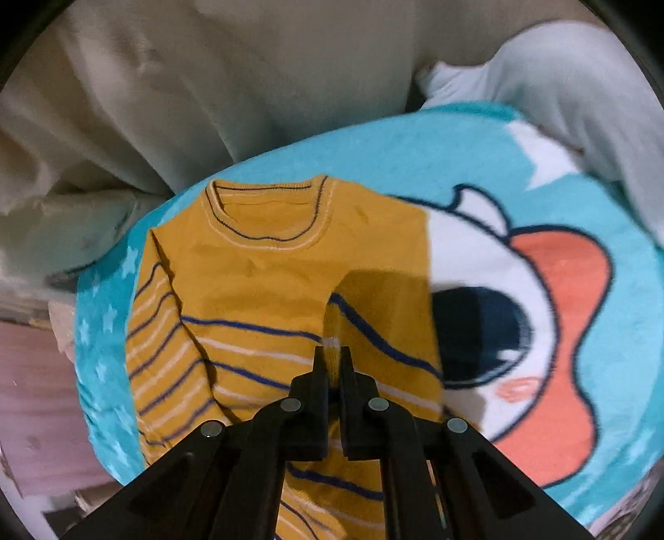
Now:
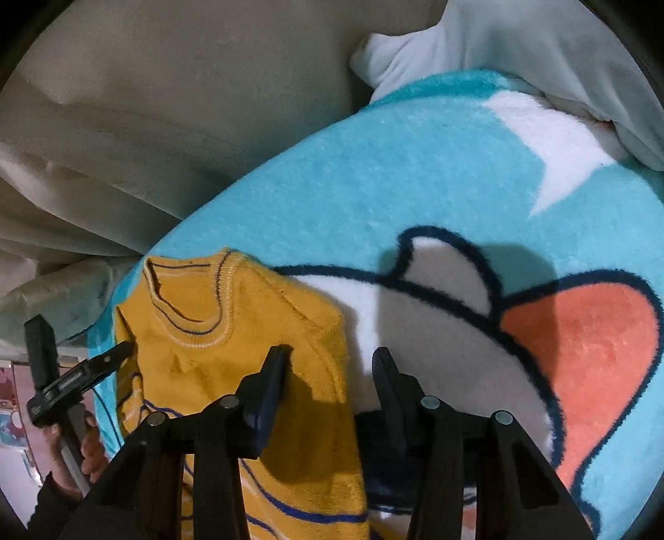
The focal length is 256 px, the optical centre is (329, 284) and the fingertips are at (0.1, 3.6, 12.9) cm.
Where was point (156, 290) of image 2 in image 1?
[221, 208]
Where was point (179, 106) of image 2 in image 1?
[293, 61]
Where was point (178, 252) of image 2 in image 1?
[248, 180]
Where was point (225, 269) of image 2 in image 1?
[327, 186]
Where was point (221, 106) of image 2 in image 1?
[324, 75]
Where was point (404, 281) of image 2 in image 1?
[456, 212]
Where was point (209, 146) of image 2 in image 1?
[295, 104]
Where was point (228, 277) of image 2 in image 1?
[330, 192]
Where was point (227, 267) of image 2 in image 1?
[329, 185]
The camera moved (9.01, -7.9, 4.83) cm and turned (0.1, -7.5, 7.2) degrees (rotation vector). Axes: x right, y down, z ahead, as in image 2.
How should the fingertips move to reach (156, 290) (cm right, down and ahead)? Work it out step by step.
Match in image 1: (221, 208)
Lens distortion: too large to triangulate
Estimated depth ~ 19.7 cm
Right of the camera ~ -15.9 cm
Down from the camera ~ 0.6 cm
Offset = (right, down, depth) - fingertips = (-15.9, 0.6, 19.7) - (0.1, 3.6, 12.9) = (-16.0, -3.0, 6.8) cm
Between the fingers? no
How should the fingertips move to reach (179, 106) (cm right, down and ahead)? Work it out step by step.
Match in image 1: (293, 61)
Lens distortion: too large to triangulate
Estimated depth ~ 15.7 cm
Right of the camera ~ -13.4 cm
Down from the camera ~ -15.8 cm
Offset = (right, down, depth) - fingertips = (-13.4, -15.8, 15.7) - (0.1, 3.6, 12.9) = (-13.5, -19.4, 2.8) cm
Between the fingers? no
